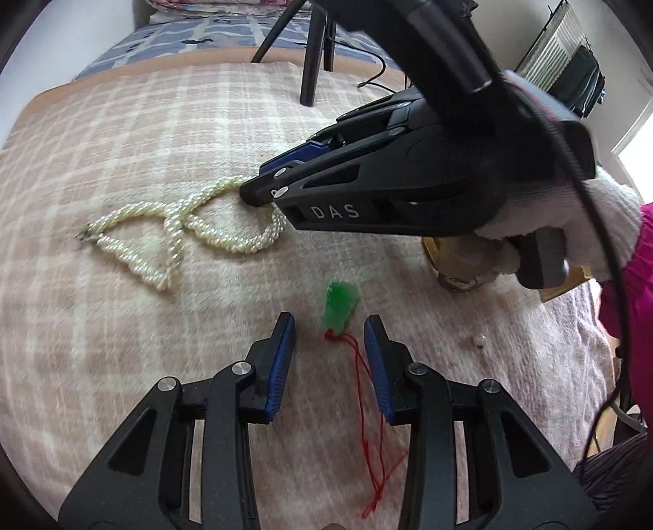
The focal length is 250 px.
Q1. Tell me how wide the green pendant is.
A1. 1.6 cm

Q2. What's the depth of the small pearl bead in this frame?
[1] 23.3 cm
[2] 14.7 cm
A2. 2

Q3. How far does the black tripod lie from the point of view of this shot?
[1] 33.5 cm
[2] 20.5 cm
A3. 2

